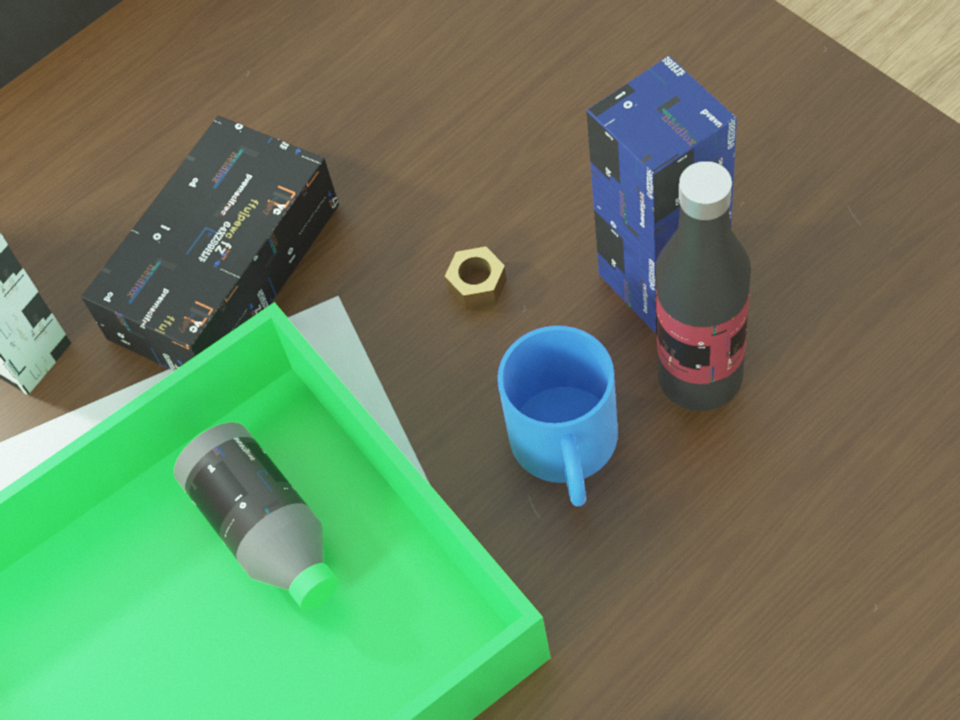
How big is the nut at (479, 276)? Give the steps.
Actual span ≈ 4.3 cm
Edges: (447, 283), (505, 272)
Apparent span = sqrt((505 - 447)^2 + (283 - 272)^2) = 59 px
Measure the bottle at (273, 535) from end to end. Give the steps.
Actual span ≈ 14.2 cm
Edges: (197, 436), (324, 600)
Apparent span = sqrt((324 - 197)^2 + (600 - 436)^2) = 207 px
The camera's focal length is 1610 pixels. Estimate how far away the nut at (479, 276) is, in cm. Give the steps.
Depth = focal length * actual span / apparent span = 1610 * 4.3 / 59 = 117.3 cm
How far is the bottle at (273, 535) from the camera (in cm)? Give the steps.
Depth = focal length * actual span / apparent span = 1610 * 14.2 / 207 = 110.4 cm
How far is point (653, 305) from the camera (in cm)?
113.1
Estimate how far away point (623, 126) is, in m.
1.013
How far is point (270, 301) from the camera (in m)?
1.206
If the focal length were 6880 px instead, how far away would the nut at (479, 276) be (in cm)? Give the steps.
Depth = focal length * actual span / apparent span = 6880 * 4.3 / 59 = 501.4 cm
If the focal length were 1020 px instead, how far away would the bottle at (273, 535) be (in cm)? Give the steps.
Depth = focal length * actual span / apparent span = 1020 * 14.2 / 207 = 70.0 cm
